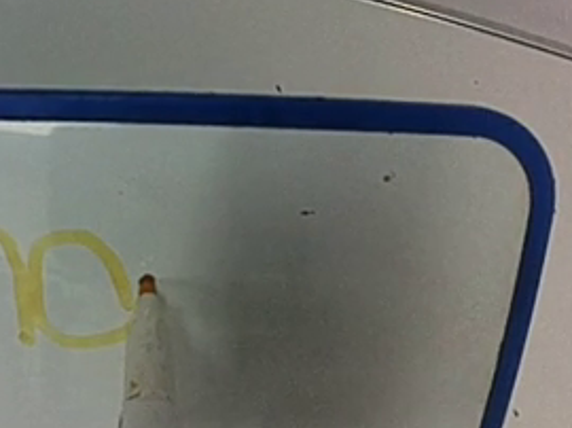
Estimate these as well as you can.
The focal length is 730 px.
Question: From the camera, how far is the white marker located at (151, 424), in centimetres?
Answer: about 9.8 centimeters

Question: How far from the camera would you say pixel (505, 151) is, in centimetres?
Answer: about 14.1 centimeters

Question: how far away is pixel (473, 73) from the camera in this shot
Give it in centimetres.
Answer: about 43.6 centimeters

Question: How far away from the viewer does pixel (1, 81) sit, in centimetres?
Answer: about 39.2 centimeters

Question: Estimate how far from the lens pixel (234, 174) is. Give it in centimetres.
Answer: about 13.6 centimeters

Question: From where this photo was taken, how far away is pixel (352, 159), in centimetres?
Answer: about 13.7 centimeters

